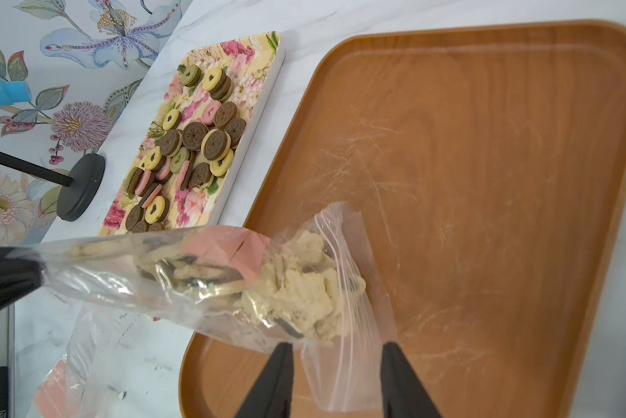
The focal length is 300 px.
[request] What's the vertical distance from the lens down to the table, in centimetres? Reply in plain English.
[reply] The lens's height over the table is 18.0 cm.
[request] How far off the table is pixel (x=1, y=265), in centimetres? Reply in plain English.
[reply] Relative to the table, the height of pixel (x=1, y=265) is 14.9 cm.
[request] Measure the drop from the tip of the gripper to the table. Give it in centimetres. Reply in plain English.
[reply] To bring its tips level with the table, the hand must descend 8.7 cm.
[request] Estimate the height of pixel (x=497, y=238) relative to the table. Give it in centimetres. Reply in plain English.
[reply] Relative to the table, the height of pixel (x=497, y=238) is 0.0 cm.
